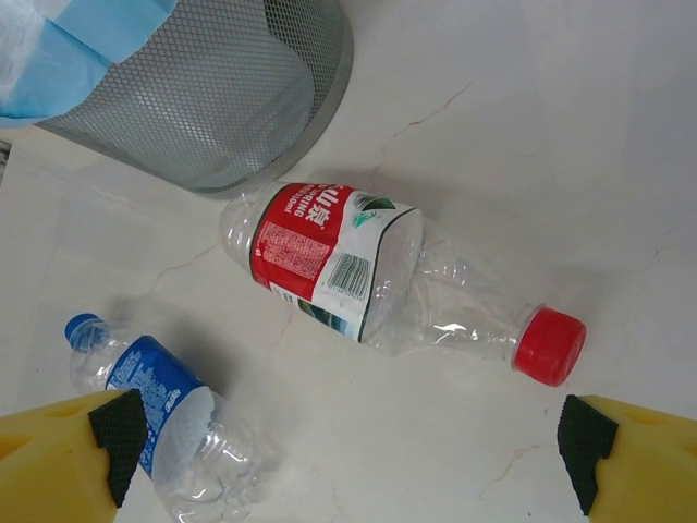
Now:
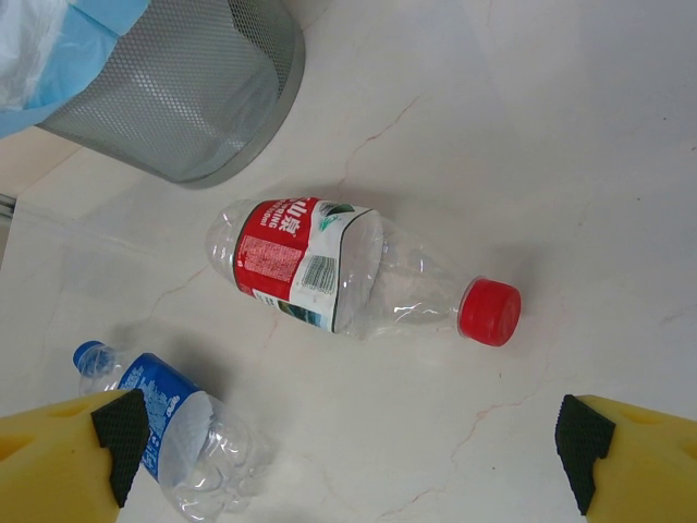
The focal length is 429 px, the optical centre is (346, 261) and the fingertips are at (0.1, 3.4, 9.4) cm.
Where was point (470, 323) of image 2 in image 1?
[529, 359]
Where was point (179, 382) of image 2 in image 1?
[180, 374]
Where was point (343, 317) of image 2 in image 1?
[372, 326]
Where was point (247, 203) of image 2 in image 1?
[271, 184]
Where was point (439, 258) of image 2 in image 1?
[491, 274]
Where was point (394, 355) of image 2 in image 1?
[428, 376]
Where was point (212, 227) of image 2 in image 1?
[229, 207]
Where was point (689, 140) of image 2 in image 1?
out of view
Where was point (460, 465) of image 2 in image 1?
[490, 506]
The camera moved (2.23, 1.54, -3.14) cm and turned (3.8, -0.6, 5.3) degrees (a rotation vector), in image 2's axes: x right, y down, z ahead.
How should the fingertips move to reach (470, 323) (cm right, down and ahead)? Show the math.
In image 1: (529, 359)
Lens distortion: small
Corrected for the turn = (529, 359) rotated by (-3.8, 0.6, -5.3) degrees = (547, 372)
Shift in x = 547 − 470 = 77 px
Pixels from centre = 547 − 346 = 201 px
Depth = (focal length × move right − pixels from centre × move ahead) ÷ shift = (429 × 2.23 − 201 × (-3.14)) ÷ 77 = (956.67 − (-631.14)) ÷ 77 = 1587.81 ÷ 77 = 20.6 cm
Right of the camera = (x − centre x) × depth ÷ focal length = (470 − 346) × 20.6 ÷ 429 = 6.0 cm
Down from the camera = (y − centre y) × depth ÷ focal length = (323 − 261) × 20.6 ÷ 429 = 3.0 cm
Offset = (right, down, depth) − fingertips = (6.0, 3.0, 20.6) − (0.1, 3.4, 9.4) = (5.9, -0.4, 11.2) cm
Would closing now pinch that exact spot? no
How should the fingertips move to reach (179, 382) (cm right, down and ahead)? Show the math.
In image 1: (180, 374)
Lens distortion: small
Corrected for the turn = (180, 374) rotated by (-3.8, 0.6, -5.3) degrees = (194, 420)
Shift in y = 420 − 382 = 38 px
Pixels from centre = 420 − 261 = 159 px
Depth = (focal length × move down − pixels from centre × move ahead) ÷ shift = (429 × 1.54 − 159 × (-3.14)) ÷ 38 = (660.66 − (-499.26)) ÷ 38 = 1159.92 ÷ 38 = 30.5 cm
Right of the camera ≈ -12.0 cm
Down from the camera ≈ 8.7 cm
Offset = (right, down, depth) − fingertips = (-12.0, 8.7, 30.5) − (0.1, 3.4, 9.4) = (-12.1, 5.3, 21.1) cm
Would closing now pinch that exact spot? no
